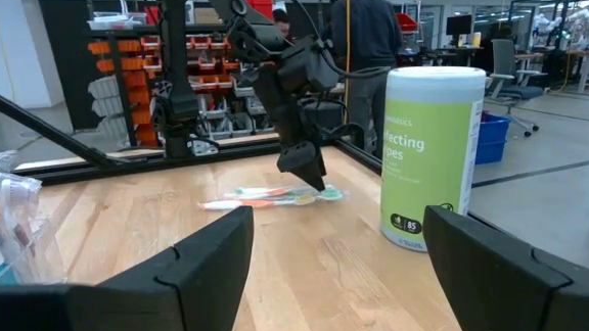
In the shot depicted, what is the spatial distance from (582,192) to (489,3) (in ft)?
12.456

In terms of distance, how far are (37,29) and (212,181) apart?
440.1 cm

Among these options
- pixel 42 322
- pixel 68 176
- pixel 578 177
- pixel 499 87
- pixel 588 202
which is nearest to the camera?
pixel 42 322

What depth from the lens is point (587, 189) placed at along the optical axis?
91.96 inches

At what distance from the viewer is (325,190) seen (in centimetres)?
57.9

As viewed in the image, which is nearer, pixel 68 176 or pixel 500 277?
pixel 500 277

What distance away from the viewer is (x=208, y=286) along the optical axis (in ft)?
0.233

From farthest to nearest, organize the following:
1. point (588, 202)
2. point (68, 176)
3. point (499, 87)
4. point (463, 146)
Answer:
1. point (499, 87)
2. point (588, 202)
3. point (68, 176)
4. point (463, 146)

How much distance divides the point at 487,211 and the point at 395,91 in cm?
212.4

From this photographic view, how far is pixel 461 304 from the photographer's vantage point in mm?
84

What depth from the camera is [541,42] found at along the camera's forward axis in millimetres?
4778

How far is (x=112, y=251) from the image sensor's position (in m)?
0.439

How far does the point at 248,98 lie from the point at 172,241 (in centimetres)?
196.8

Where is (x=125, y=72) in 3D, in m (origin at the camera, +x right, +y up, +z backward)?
(-1.237, 0.685, -2.444)

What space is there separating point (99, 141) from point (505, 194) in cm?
340.8

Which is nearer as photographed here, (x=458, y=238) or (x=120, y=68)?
(x=458, y=238)

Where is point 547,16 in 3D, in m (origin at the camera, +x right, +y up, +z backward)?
(3.721, 2.187, -4.694)

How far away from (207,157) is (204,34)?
1.677 meters

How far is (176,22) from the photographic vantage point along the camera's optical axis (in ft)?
2.026

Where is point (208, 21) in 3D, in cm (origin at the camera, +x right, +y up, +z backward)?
(-55.1, 91.8, -211.9)

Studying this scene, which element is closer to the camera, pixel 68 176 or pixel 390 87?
pixel 390 87

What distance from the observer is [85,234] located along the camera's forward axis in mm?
481

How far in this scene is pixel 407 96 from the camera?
35.0cm
